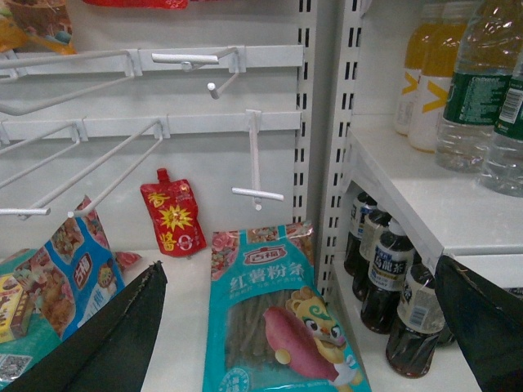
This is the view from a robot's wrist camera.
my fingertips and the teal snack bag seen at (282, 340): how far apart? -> Estimated at 14.0 inches.
